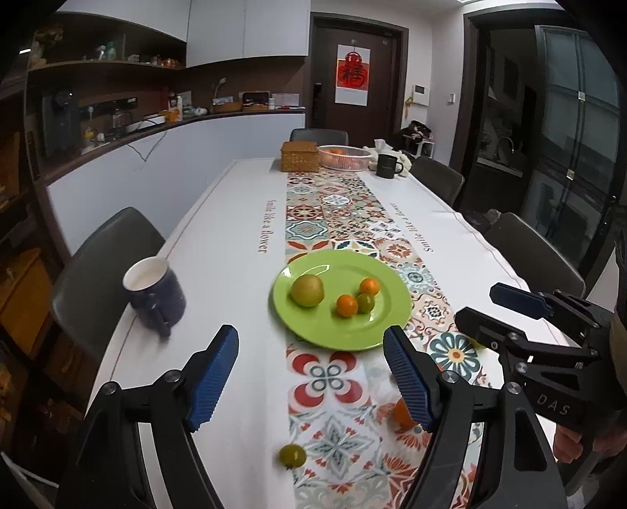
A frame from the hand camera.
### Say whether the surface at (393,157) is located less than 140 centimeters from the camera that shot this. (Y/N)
Y

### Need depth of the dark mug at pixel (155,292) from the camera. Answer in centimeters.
27.6

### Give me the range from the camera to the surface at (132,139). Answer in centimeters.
80.7

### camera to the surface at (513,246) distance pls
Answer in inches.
19.6

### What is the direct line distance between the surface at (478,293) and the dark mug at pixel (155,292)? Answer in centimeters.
56.7

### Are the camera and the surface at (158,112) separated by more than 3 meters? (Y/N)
N

